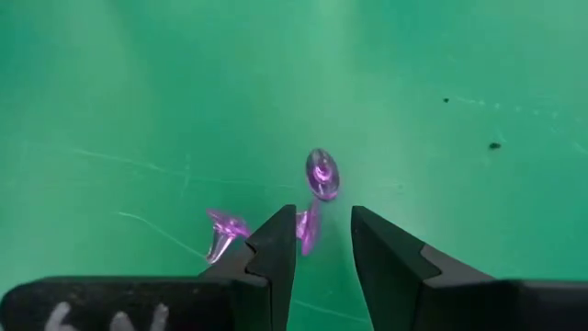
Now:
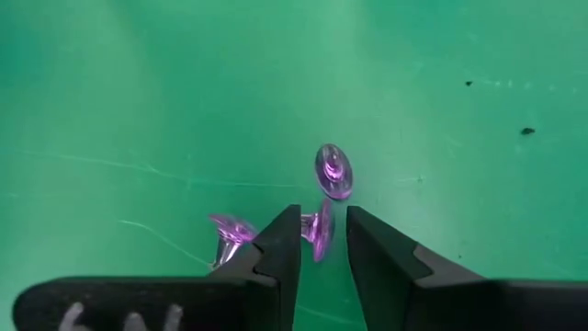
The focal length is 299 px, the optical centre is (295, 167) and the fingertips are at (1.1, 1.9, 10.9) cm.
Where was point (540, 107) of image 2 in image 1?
[506, 125]
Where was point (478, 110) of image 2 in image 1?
[453, 125]
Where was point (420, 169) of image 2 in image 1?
[400, 175]
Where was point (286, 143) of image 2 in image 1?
[278, 146]
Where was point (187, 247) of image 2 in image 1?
[184, 240]
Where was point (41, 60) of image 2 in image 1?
[39, 56]
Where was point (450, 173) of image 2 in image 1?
[427, 180]
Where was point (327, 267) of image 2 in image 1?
[313, 260]
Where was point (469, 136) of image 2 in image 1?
[445, 148]
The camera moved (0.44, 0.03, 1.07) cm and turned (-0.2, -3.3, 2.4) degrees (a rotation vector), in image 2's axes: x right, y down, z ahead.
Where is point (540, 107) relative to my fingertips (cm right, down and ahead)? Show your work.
In image 1: (506, 125)
Lens distortion: small
Corrected for the turn = (506, 125) rotated by (0.2, 3.3, -2.4) degrees = (531, 112)
Disparity in x = 531 - 540 = -9 px, too small to triangulate
Estimated depth ~ 12.7 cm
Right of the camera ~ 10.6 cm
Down from the camera ~ -2.6 cm
Offset = (right, down, depth) - fingertips = (10.6, -2.6, 12.7) - (1.1, 1.9, 10.9) = (9.5, -4.5, 1.8) cm
Between the fingers? no
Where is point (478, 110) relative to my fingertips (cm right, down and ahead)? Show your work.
In image 1: (453, 125)
Lens distortion: small
Corrected for the turn = (453, 125) rotated by (0.2, 3.3, -2.4) degrees = (474, 115)
Disparity in y = 115 - 110 = 5 px, too small to triangulate
Estimated depth ~ 13.0 cm
Right of the camera = (x - centre x) * depth / focal length = (478 - 295) * 13.0 / 299 = 8.0 cm
Down from the camera = (y - centre y) * depth / focal length = (110 - 167) * 13.0 / 299 = -2.5 cm
Offset = (right, down, depth) - fingertips = (8.0, -2.5, 13.0) - (1.1, 1.9, 10.9) = (6.9, -4.4, 2.1) cm
Between the fingers? no
